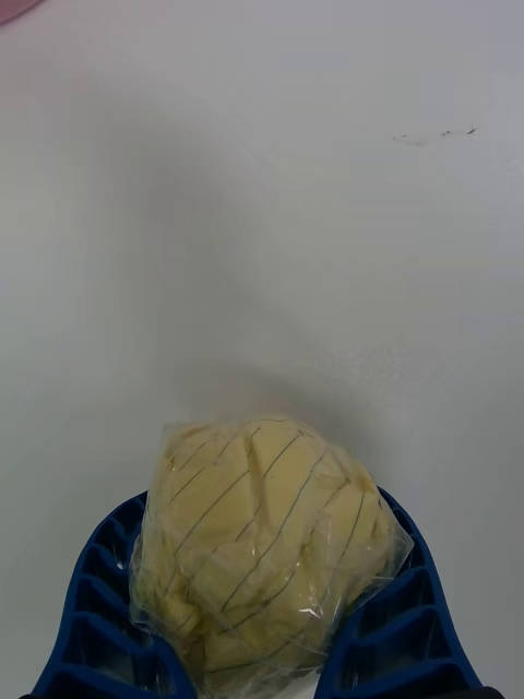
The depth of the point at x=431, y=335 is 5.7 in.
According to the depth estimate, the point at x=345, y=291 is 5.7 in from the camera.
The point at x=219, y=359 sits 5.8 in from the camera.
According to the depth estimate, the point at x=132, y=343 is 5.9 in from the camera.
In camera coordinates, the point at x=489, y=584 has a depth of 5.7 in.
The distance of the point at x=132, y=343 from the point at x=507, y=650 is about 6.5 in.
